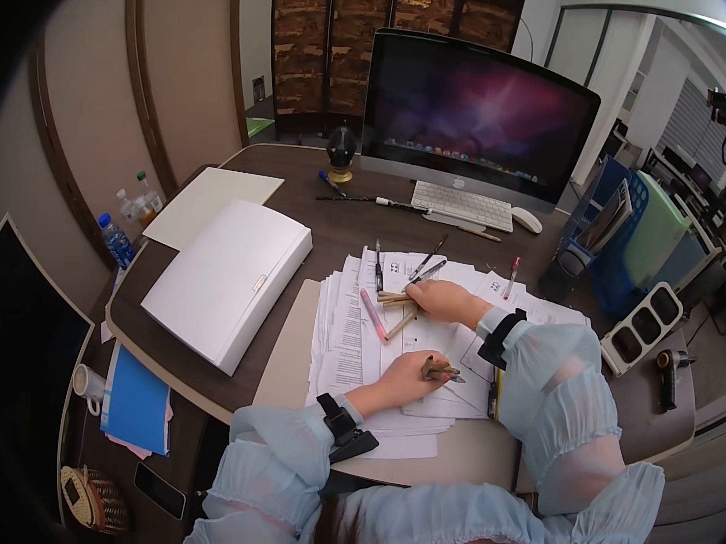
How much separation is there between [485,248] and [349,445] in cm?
51.8

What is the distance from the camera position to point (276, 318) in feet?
1.605

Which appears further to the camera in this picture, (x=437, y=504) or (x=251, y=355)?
(x=251, y=355)

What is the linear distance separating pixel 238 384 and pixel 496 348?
1.363 ft

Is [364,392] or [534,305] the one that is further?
[534,305]

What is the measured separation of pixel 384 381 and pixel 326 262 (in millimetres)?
280

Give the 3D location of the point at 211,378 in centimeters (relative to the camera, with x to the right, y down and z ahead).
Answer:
(-27.3, 18.6, 41.5)

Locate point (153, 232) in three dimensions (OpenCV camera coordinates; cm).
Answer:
(-57.5, -10.3, 59.5)

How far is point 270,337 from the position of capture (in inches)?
18.12

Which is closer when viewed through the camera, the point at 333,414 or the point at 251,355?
the point at 333,414

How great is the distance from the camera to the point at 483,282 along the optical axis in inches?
21.76

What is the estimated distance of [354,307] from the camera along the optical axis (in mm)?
508

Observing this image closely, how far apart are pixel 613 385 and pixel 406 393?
553 mm

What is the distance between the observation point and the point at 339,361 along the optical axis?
1.436 feet

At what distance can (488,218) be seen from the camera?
674mm

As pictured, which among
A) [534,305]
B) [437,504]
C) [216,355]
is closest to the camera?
[437,504]

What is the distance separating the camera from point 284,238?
51.0 cm

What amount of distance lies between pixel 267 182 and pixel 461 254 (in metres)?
0.542

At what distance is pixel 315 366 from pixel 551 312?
0.497 meters

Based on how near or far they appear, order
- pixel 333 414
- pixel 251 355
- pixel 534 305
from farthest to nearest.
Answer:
1. pixel 534 305
2. pixel 251 355
3. pixel 333 414

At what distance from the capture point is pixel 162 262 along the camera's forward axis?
19.92 inches

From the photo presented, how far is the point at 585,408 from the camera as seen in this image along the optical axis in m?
0.212

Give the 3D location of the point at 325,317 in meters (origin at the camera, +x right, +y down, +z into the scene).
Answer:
(-0.068, 0.081, 0.490)
